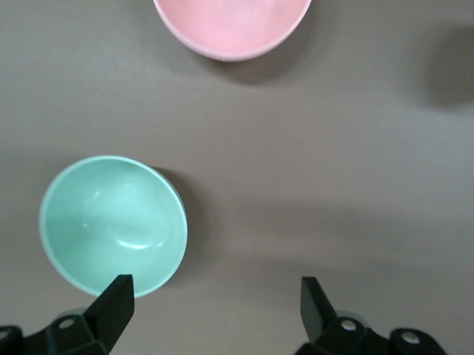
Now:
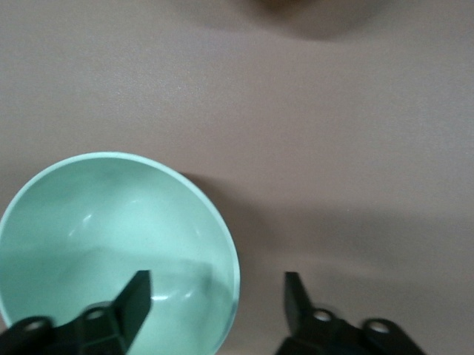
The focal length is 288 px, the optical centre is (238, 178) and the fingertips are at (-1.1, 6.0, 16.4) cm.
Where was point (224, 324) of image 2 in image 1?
[178, 260]
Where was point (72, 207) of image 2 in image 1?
[87, 187]
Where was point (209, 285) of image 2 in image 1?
[171, 239]
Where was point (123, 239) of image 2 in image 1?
[119, 209]
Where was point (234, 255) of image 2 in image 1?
[185, 224]
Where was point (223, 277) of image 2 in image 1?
[179, 235]
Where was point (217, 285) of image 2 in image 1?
[176, 240]
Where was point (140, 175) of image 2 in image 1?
[131, 169]
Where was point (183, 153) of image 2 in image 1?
[160, 155]
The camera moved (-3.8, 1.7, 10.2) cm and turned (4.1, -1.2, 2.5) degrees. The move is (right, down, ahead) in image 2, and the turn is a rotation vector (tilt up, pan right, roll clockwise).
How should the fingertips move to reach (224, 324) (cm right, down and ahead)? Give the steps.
Match in image 1: (178, 260)
Lens distortion: small
With the camera's turn undone = (178, 260) rotated by (-4.1, 1.2, -2.5) degrees = (187, 285)
Shift in y = 285 - 324 = -39 px
Pixels from centre = 285 - 178 = 107 px
Depth = (focal length · move down - pixels from centre · move ahead) / shift = (288 · 1.7 - 107 · 10.2) / (-39) = (489.6 - 1091.4) / (-39) = -601.8 / (-39) = 15.4 cm
Right of the camera = (x - centre x) · depth / focal length = (224 - 238) · 15.4 / 288 = -0.7 cm
Down from the camera = (y - centre y) · depth / focal length = (324 - 178) · 15.4 / 288 = 7.8 cm
From the fingertips = (right, down, depth) - fingertips = (-0.7, 7.8, 15.4) - (-1.1, 6.0, 16.4) = (0.4, 1.8, -1.0) cm
Would the fingertips close on that exact spot? maybe
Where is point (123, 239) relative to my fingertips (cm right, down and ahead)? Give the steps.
Match in image 1: (119, 209)
Lens distortion: small
With the camera's turn undone = (119, 209) rotated by (-4.1, 1.2, -2.5) degrees = (127, 235)
Shift in x = 127 - 123 = 4 px, too small to triangulate
Depth by eye ≈ 19.6 cm
Right of the camera = (x - centre x) · depth / focal length = (123 - 238) · 19.6 / 288 = -7.8 cm
Down from the camera = (y - centre y) · depth / focal length = (239 - 178) · 19.6 / 288 = 4.2 cm
From the fingertips = (right, down, depth) - fingertips = (-7.8, 4.2, 19.6) - (-1.1, 6.0, 16.4) = (-6.7, -1.8, 3.2) cm
Would the fingertips close on that exact spot? no
